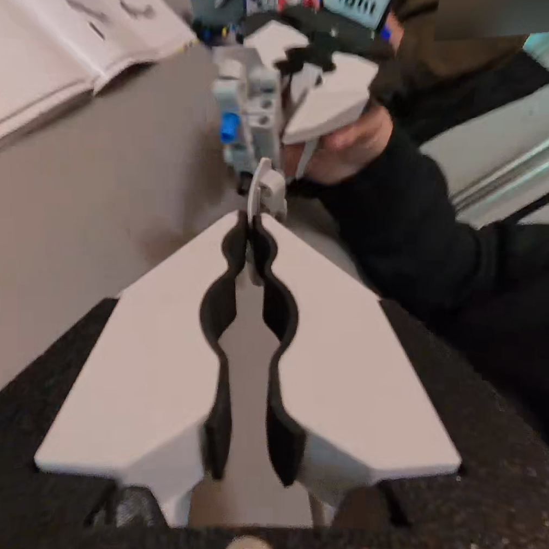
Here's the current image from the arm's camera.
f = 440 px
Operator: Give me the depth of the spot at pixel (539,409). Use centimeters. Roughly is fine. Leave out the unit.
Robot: 31
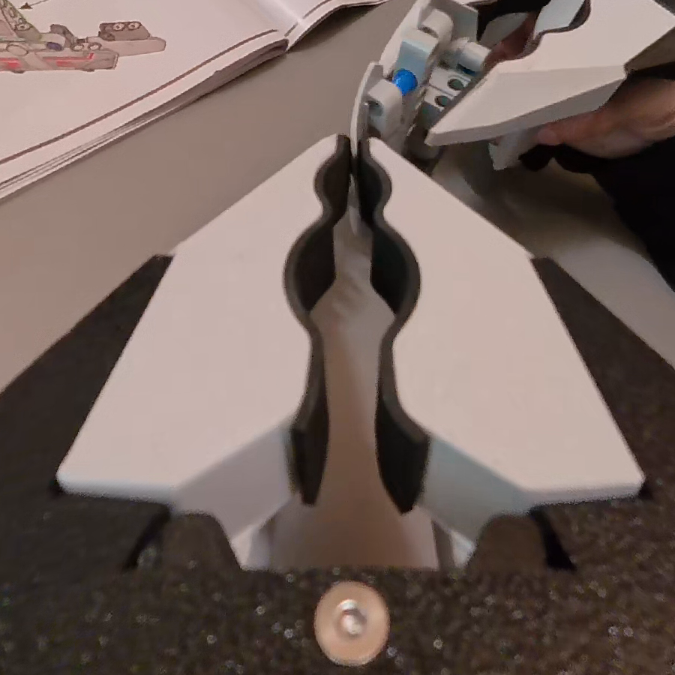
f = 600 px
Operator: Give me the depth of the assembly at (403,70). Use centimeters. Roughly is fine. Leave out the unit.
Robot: 14
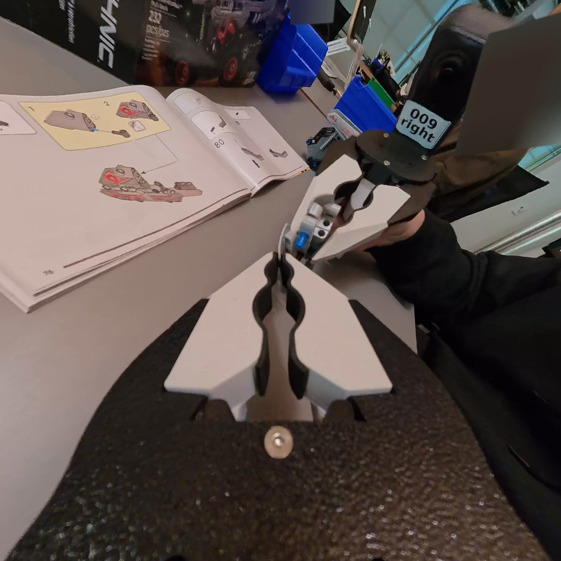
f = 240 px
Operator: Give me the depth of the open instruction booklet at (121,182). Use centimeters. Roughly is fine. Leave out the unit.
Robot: 17
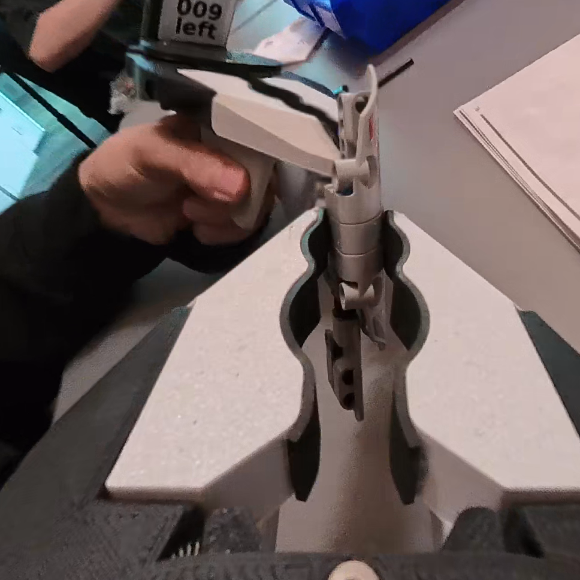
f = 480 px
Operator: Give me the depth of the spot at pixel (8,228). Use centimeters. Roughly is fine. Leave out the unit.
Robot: 32
